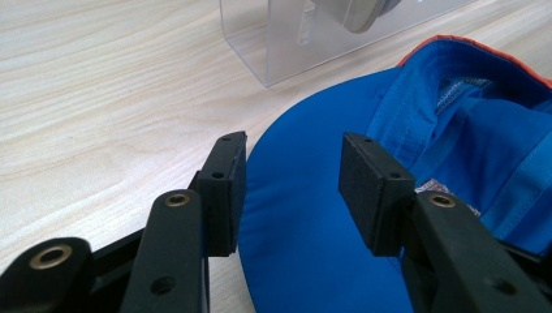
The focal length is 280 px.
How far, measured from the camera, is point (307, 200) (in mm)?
149

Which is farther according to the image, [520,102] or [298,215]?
[520,102]

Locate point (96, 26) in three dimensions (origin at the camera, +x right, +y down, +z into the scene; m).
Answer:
(-0.144, -0.104, 0.225)

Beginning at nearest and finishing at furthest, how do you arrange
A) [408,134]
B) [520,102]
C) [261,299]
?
[261,299] → [408,134] → [520,102]

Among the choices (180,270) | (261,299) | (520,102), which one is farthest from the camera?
(520,102)

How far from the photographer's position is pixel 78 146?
6.56 inches

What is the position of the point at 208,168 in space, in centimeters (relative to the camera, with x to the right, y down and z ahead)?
(-1.9, 0.3, 8.1)

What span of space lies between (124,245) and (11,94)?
188mm

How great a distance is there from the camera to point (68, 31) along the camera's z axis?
0.219 m

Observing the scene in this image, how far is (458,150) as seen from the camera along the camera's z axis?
0.162 meters

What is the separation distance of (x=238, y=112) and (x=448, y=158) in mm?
131

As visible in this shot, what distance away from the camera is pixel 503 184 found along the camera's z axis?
14.0 centimetres

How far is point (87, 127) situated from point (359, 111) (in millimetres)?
164

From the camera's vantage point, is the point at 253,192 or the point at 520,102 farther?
the point at 520,102

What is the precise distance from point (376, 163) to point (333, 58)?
0.160 metres

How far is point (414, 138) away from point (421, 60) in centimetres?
5.0

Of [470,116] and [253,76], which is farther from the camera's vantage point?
[253,76]

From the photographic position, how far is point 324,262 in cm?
13.8

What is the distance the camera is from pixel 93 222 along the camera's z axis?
14.4 centimetres

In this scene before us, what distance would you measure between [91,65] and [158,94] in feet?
0.191

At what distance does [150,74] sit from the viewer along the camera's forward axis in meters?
0.201

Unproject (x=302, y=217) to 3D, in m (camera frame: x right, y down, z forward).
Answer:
(0.014, 0.031, 0.146)

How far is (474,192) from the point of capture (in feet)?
0.503
